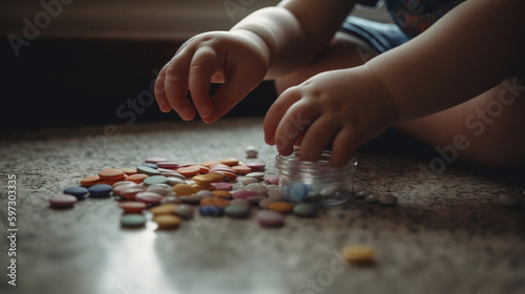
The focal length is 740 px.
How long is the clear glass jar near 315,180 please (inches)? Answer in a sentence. In real life, the clear glass jar near 315,180 is about 1.8in long.
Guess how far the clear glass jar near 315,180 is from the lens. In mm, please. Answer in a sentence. Seen from the camera, the clear glass jar near 315,180 lies at a depth of 469mm.
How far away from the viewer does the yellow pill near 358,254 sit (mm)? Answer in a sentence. The yellow pill near 358,254 sits 379mm from the camera.
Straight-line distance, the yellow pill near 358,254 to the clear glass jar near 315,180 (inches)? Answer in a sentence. The clear glass jar near 315,180 lies at a distance from the yellow pill near 358,254 of about 3.8in.
